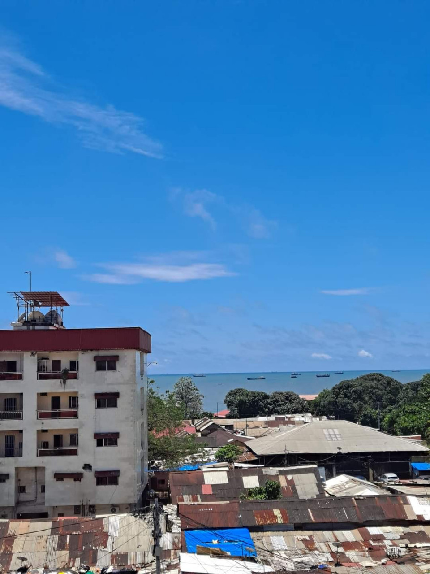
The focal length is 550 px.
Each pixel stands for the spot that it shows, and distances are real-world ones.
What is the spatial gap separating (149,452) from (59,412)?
1531 cm

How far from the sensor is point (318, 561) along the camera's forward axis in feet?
86.3

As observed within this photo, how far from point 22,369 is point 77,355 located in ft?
12.2

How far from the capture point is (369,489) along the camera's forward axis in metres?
36.8

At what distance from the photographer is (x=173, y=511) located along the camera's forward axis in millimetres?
35188

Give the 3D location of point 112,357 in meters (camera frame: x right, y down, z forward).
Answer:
(-7.04, 4.80, 37.91)

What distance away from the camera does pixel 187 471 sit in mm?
37438

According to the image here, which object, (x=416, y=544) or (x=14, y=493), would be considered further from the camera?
(x=14, y=493)

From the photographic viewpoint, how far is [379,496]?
31578mm

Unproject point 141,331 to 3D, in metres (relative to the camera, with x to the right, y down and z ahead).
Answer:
(-5.22, 3.16, 39.22)

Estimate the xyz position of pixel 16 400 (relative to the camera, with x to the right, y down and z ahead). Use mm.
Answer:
(-13547, 7730, 37844)

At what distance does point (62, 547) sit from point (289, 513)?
468 inches

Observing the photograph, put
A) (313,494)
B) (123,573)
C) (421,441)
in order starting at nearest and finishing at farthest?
(123,573) < (313,494) < (421,441)

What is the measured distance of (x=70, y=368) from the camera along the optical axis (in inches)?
1506

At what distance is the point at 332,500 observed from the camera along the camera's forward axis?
31.0 metres

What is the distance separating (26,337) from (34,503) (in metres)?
11.0

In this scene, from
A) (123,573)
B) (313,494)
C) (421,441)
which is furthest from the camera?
(421,441)

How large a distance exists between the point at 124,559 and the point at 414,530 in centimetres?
1548

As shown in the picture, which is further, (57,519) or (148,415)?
(148,415)

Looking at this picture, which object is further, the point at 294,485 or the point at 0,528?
the point at 294,485

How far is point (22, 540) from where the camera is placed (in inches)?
1112

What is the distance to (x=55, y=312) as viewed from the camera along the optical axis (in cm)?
4272

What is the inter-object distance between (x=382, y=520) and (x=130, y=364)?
60.3 feet
